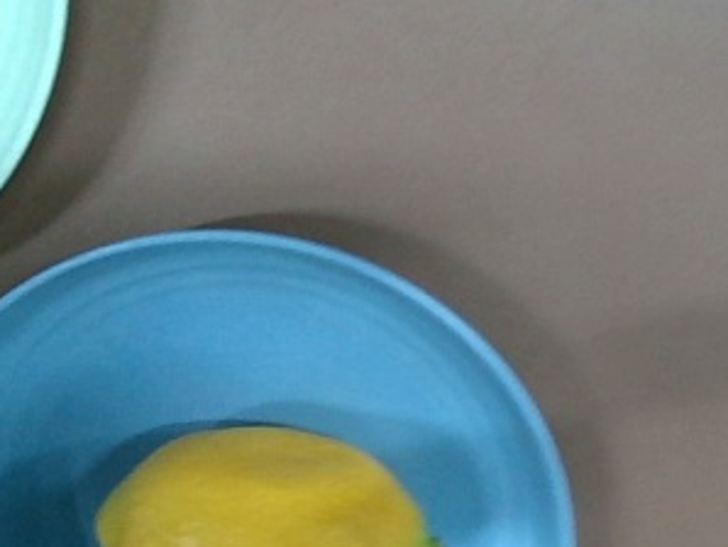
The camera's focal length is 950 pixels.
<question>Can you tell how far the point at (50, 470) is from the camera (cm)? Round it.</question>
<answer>The range from the camera to the point at (50, 470) is 30 cm.</answer>
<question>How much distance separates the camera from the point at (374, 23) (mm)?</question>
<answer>From the lens, the point at (374, 23) is about 265 mm away.</answer>
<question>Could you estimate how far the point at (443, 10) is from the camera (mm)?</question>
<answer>The estimated depth of the point at (443, 10) from the camera is 262 mm.</answer>
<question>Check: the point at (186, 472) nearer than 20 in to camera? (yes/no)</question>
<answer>yes</answer>
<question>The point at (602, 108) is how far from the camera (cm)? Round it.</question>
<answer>Seen from the camera, the point at (602, 108) lies at a depth of 26 cm.</answer>
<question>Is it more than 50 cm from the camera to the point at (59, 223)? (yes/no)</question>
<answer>no</answer>
